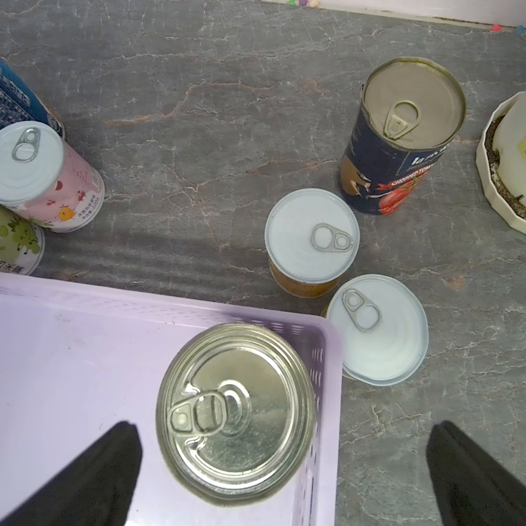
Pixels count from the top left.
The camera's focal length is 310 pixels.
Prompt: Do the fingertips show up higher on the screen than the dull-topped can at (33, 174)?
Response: no

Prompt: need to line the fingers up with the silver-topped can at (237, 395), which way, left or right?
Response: left

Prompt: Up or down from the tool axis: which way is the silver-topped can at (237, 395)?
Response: down

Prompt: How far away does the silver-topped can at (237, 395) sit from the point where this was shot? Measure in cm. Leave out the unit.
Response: 17

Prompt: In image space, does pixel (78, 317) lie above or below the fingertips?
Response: above

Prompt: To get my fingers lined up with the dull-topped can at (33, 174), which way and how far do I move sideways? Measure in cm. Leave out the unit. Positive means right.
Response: -21

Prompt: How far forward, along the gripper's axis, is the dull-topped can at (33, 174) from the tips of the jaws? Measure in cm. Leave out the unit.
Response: 20

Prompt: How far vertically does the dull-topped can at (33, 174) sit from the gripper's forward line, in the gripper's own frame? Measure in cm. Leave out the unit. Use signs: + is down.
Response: -4

